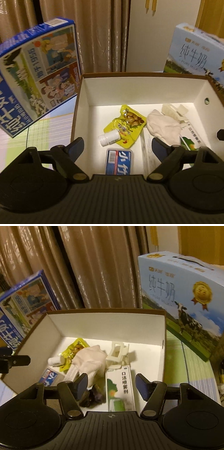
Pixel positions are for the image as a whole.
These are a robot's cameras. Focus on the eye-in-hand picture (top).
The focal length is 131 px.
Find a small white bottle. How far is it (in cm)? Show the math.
Pixel: (109, 137)
Endpoints: (99, 141), (119, 134)
Apparent size = sqrt((119 - 99)^2 + (141 - 134)^2) = 21 px
Actual size: about 4.8 cm
Depth = focal length * actual size / apparent size = 131 * 4.8 / 21 = 29.9 cm
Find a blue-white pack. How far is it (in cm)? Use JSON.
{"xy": [118, 162], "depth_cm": 24.6}
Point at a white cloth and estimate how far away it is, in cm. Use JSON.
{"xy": [163, 126], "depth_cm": 27.6}
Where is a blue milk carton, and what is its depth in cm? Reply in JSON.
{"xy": [25, 75], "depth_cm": 22.5}
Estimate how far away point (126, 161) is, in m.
0.247
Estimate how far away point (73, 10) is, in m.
0.832
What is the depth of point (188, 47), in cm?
33.9
